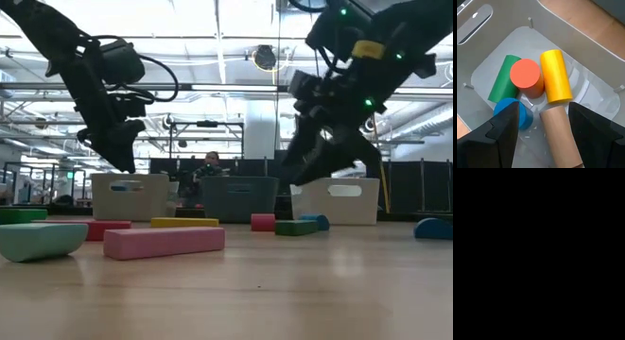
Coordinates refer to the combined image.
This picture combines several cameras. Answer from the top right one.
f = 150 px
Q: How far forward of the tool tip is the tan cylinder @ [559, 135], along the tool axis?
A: 3 cm or so.
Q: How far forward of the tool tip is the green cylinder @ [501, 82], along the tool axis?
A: 8 cm or so.
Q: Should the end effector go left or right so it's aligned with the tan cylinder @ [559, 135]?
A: Hmm, right.
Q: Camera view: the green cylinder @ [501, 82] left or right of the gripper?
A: My answer: left.
